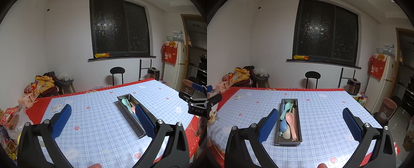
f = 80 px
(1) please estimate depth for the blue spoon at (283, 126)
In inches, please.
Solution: 11.2
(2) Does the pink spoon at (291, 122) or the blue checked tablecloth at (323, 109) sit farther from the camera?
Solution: blue checked tablecloth
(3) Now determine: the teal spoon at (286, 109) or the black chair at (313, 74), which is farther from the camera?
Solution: black chair
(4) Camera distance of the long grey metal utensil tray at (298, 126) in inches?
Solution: 11.4
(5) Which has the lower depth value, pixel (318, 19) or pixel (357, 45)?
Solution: pixel (318, 19)
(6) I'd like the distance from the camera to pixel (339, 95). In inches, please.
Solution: 25.2
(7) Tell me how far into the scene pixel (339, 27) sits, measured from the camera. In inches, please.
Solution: 48.9
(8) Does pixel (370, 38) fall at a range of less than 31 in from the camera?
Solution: No.
